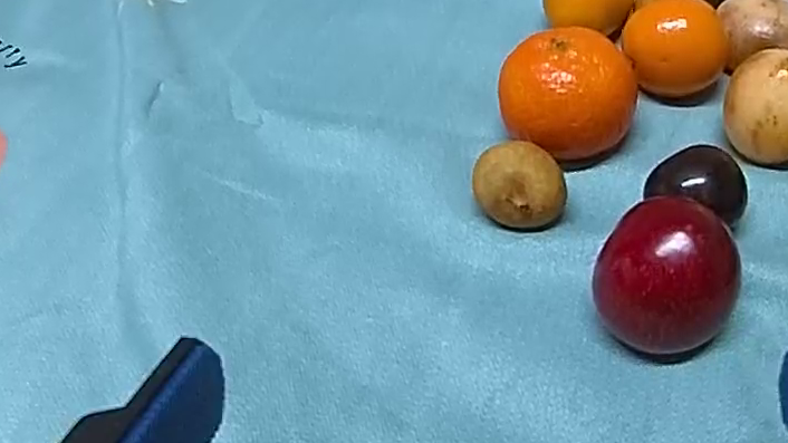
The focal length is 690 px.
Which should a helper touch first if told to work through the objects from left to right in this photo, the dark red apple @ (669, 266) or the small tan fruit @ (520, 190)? The small tan fruit
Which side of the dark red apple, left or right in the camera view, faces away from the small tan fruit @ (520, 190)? Right
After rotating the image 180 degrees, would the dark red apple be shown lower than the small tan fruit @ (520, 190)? No
